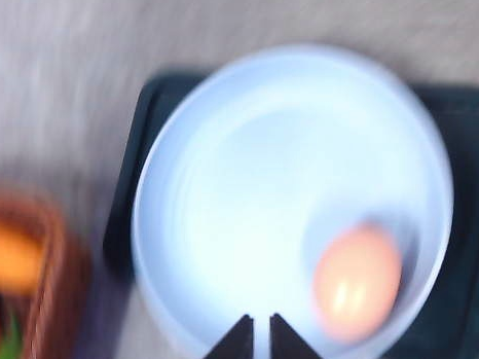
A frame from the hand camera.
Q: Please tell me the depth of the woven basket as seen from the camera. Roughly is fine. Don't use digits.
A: twelve inches
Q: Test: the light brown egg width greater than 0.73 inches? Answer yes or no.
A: yes
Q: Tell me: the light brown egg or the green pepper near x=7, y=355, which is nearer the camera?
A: the light brown egg
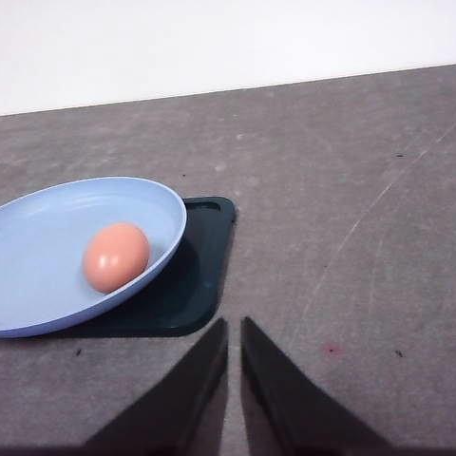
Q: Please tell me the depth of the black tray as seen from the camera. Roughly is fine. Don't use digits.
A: twelve inches
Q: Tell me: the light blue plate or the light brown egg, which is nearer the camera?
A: the light brown egg
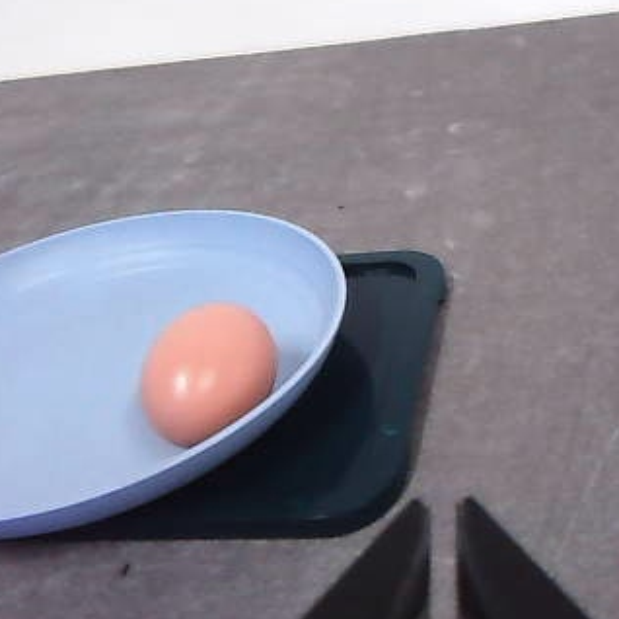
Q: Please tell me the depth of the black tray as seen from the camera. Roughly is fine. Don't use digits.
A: twelve inches
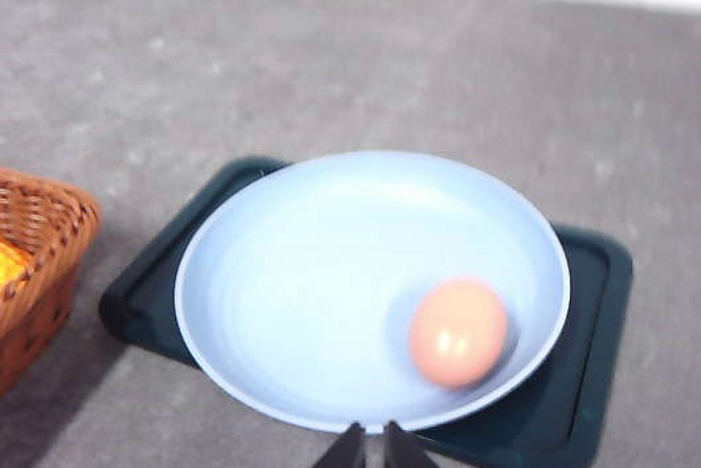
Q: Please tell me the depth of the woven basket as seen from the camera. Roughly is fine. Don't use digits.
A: twelve inches
